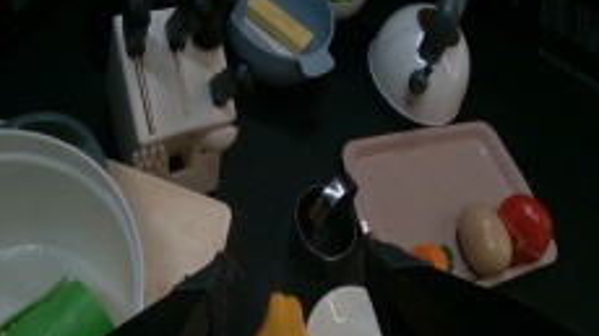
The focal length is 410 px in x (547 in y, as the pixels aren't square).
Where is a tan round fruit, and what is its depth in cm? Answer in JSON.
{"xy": [485, 240], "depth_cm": 37.4}
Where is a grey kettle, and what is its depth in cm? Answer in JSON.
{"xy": [425, 53], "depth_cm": 43.9}
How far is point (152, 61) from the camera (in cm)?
28.5
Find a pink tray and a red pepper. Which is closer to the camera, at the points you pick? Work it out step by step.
Pink tray: pixel (412, 165), depth ≈ 44.3 cm
Red pepper: pixel (524, 225), depth ≈ 37.6 cm
Depths: 37.6 < 44.3
Closer to the camera: red pepper
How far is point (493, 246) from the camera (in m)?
0.371
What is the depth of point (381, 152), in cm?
43.8
